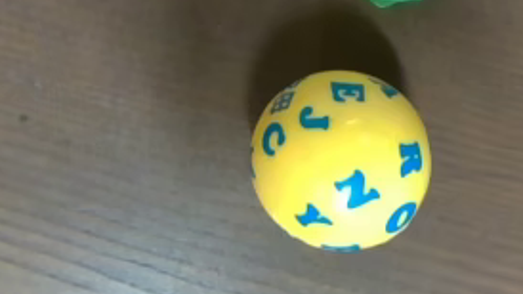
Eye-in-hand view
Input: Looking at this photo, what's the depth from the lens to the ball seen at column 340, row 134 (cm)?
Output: In camera coordinates, the ball seen at column 340, row 134 has a depth of 20.0 cm.
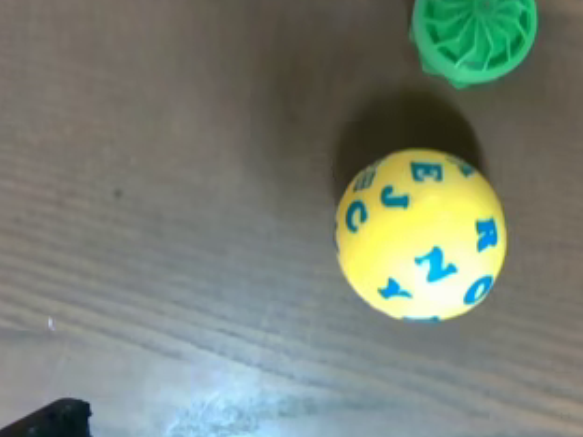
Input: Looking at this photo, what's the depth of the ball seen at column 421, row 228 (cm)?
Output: In camera coordinates, the ball seen at column 421, row 228 has a depth of 20.6 cm.
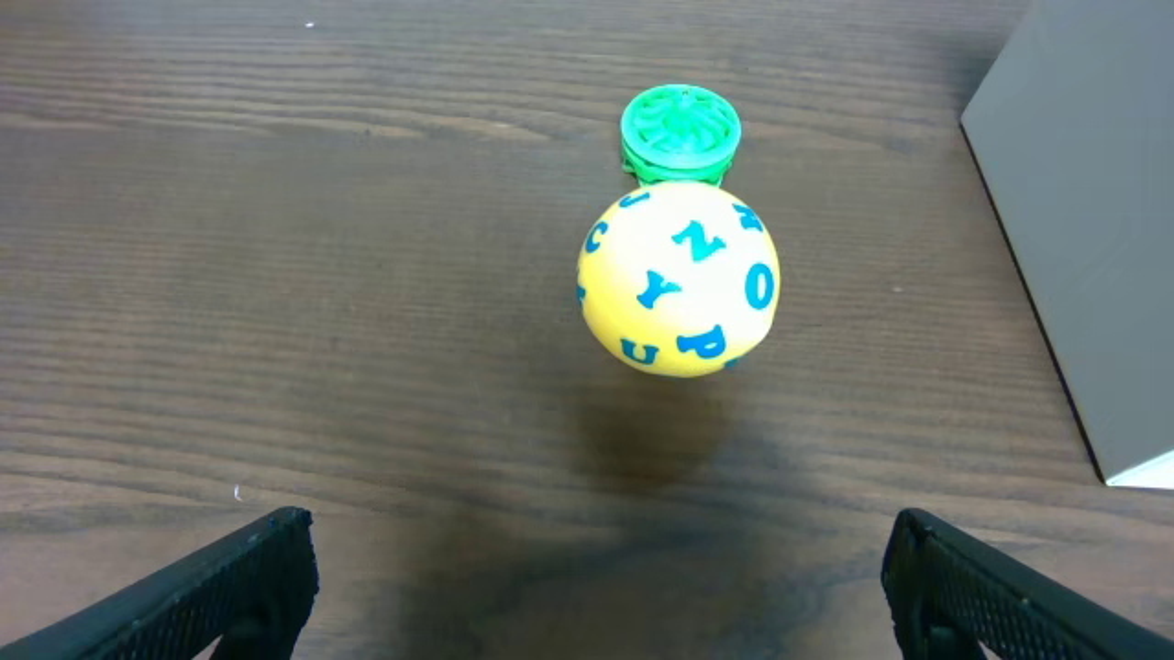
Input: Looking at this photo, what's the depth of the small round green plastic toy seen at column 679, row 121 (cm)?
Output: In camera coordinates, the small round green plastic toy seen at column 679, row 121 has a depth of 25.8 cm.
